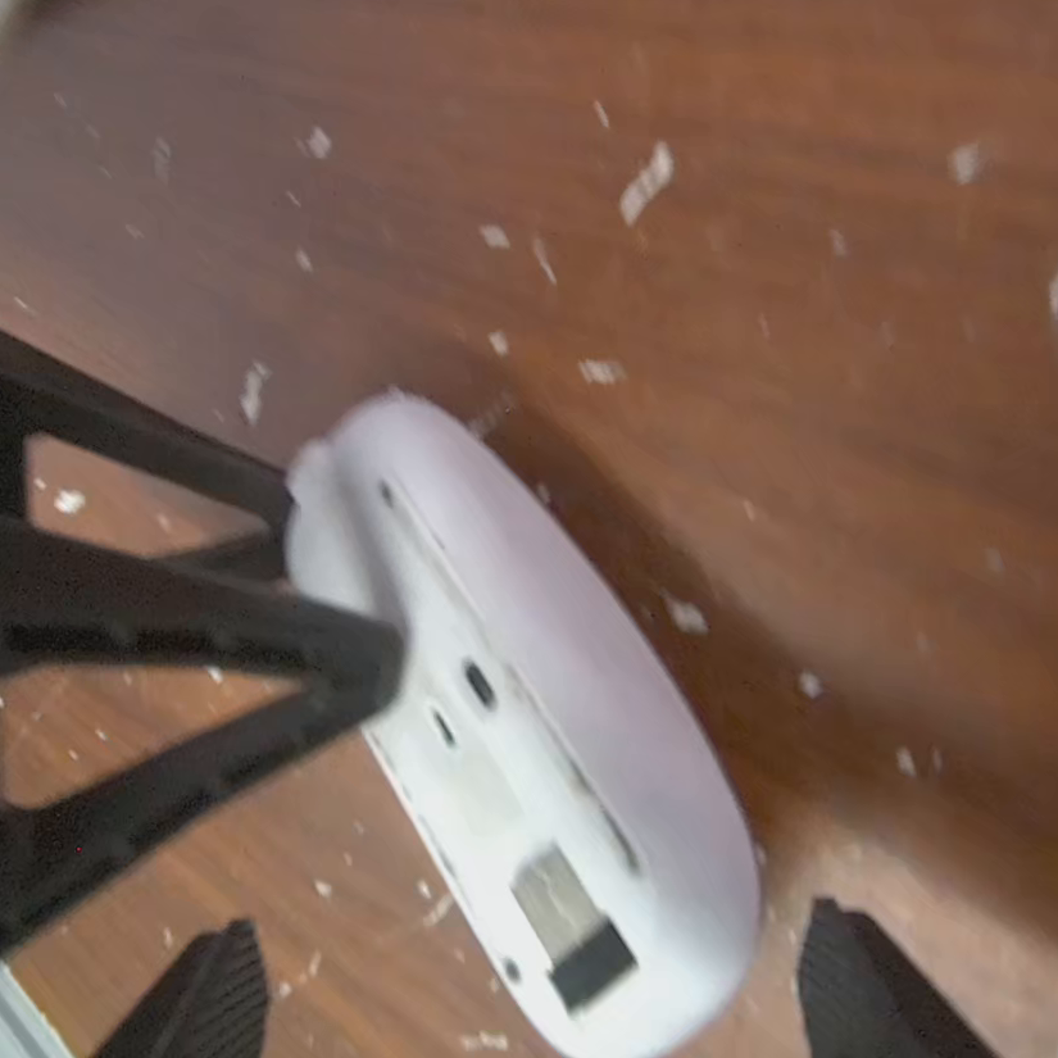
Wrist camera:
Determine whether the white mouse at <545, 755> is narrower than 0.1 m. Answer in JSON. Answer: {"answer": true}
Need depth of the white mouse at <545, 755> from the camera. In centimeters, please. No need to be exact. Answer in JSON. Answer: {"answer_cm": 13}
